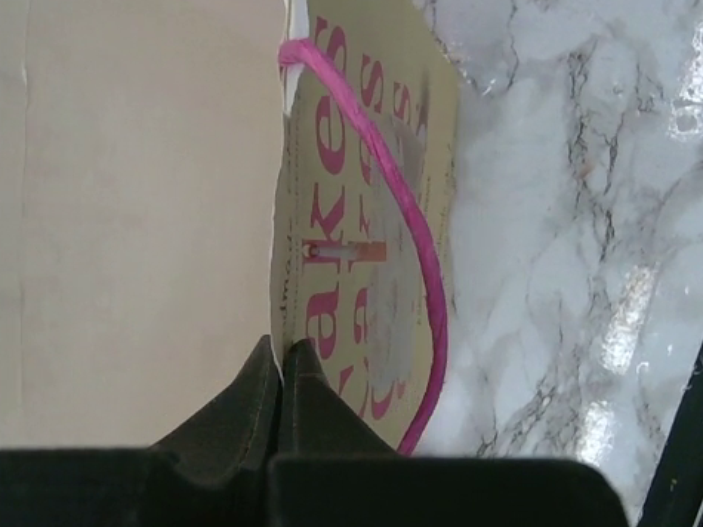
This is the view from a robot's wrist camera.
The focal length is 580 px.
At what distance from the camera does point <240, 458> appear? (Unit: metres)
0.075 m
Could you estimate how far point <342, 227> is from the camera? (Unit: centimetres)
17.7 cm
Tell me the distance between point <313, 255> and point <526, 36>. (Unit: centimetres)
27.5 cm
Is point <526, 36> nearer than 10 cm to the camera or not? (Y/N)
N
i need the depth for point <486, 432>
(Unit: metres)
0.385 m
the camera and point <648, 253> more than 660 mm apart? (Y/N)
N
